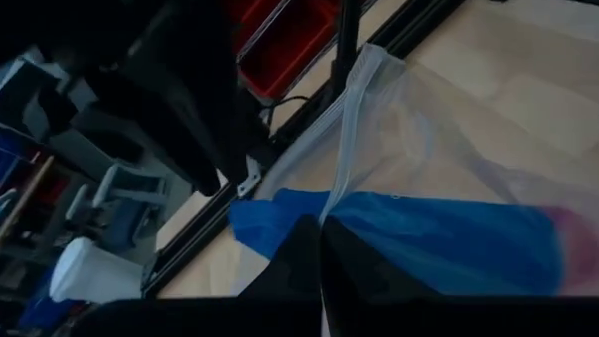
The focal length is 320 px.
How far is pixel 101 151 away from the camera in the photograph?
1.79 m

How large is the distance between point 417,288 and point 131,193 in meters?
1.95

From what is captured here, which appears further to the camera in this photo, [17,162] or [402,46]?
[17,162]

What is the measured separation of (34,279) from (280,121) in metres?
3.32

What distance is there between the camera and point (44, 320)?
2.35 metres

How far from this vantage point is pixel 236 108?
17.2cm

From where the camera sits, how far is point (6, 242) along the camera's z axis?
2524mm

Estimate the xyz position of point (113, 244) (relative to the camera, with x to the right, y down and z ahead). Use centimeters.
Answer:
(-108.0, 44.2, 184.8)

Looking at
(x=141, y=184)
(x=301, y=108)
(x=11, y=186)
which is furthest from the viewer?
(x=11, y=186)

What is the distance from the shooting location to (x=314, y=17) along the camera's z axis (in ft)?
5.64

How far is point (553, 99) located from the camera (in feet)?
0.91

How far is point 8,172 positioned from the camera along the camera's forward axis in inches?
133.14

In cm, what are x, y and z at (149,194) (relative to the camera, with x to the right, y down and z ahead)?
(-85.1, 14.8, 181.8)

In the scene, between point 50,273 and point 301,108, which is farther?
point 50,273

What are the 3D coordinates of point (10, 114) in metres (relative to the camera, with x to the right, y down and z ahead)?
(-3.189, -0.596, 3.506)

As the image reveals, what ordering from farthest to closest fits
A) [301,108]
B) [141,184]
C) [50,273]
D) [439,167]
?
[50,273], [141,184], [301,108], [439,167]

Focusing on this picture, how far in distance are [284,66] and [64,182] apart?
2992 millimetres

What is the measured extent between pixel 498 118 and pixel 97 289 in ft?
7.82

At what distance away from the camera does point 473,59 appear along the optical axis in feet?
1.15

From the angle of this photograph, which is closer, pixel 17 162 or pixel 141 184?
pixel 141 184

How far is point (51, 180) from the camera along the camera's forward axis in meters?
3.33

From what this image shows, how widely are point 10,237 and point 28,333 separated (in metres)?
0.88

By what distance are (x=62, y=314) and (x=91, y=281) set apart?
0.75 meters
